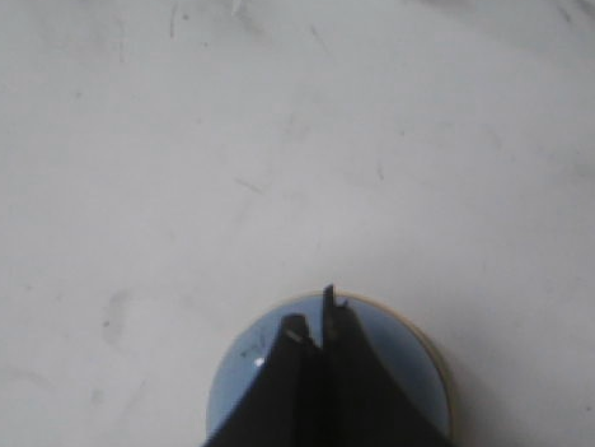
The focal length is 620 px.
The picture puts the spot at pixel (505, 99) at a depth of 19 centimetres.
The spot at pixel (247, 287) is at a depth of 19 centimetres.
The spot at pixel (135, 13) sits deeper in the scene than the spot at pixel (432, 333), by 3 centimetres.
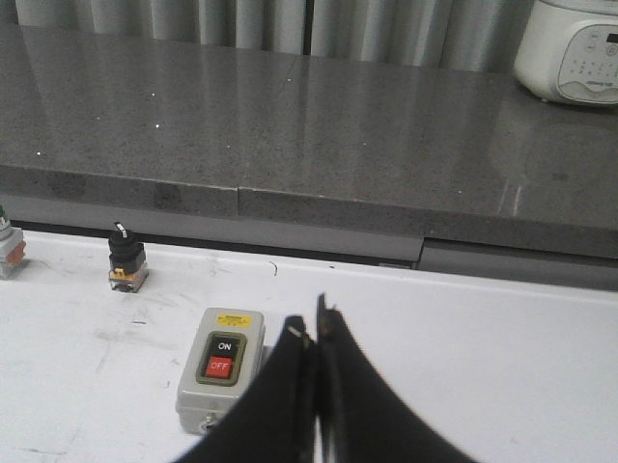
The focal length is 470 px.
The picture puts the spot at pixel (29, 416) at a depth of 39 centimetres.
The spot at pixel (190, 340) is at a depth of 47 centimetres.
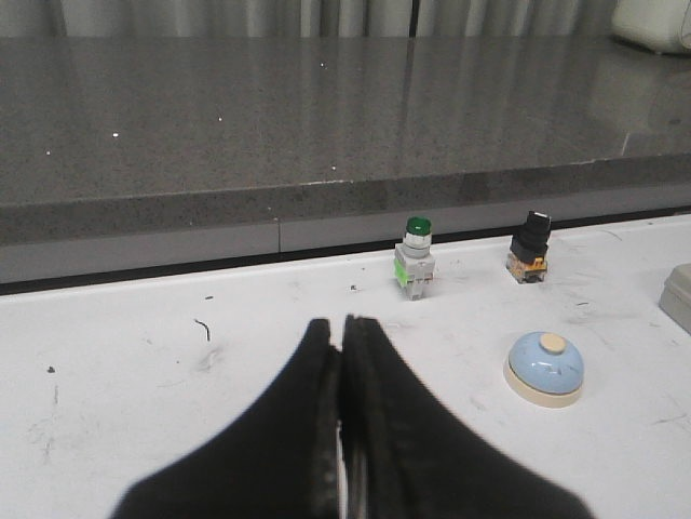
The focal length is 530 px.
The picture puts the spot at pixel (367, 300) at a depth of 53 centimetres.
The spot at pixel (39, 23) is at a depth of 96 centimetres.
